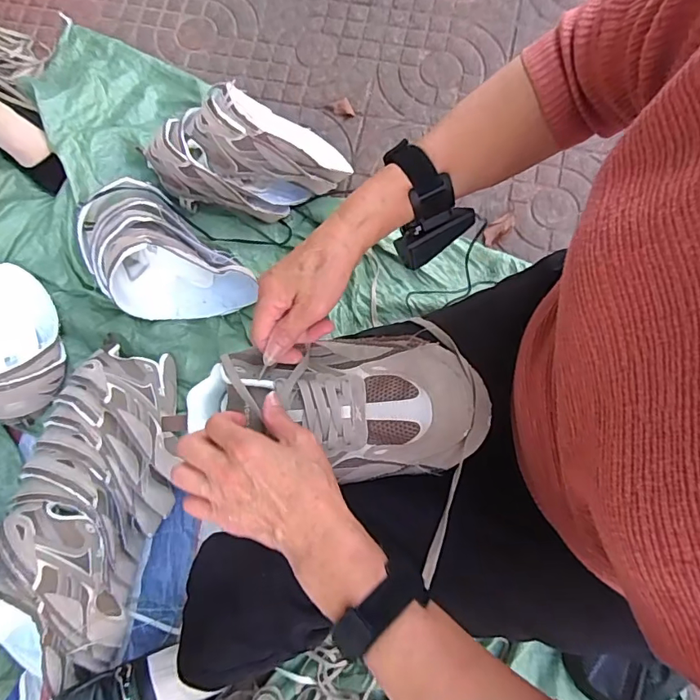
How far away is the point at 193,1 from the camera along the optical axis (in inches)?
39.20

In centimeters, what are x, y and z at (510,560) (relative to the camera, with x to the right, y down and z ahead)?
(13.0, 17.2, 40.2)

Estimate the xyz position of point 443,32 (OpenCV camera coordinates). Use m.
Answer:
(0.179, -0.615, 0.977)

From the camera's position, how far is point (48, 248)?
870 millimetres

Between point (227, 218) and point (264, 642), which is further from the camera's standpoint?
point (227, 218)

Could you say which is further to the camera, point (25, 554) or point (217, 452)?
point (25, 554)

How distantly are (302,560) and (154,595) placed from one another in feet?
1.822

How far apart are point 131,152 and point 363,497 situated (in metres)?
0.766

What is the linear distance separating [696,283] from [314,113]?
0.868 metres

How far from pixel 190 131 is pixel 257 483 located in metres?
0.662

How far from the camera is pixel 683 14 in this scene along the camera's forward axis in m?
0.245

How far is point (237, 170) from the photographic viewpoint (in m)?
0.809

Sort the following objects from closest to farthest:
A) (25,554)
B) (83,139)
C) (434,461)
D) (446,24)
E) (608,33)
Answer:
(608,33) < (434,461) < (25,554) < (83,139) < (446,24)

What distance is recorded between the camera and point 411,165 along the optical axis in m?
0.384

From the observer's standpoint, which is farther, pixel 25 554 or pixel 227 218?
pixel 227 218

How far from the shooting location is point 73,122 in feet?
2.912

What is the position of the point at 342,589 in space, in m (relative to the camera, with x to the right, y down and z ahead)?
(-0.005, 0.149, 0.304)

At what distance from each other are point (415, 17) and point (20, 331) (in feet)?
3.048

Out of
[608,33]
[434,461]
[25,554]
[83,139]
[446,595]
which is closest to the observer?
[608,33]

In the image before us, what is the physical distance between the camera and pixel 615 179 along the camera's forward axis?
10.37 inches

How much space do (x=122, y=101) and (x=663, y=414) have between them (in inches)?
41.29

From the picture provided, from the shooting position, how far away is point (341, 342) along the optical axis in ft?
1.572

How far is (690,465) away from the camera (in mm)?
200
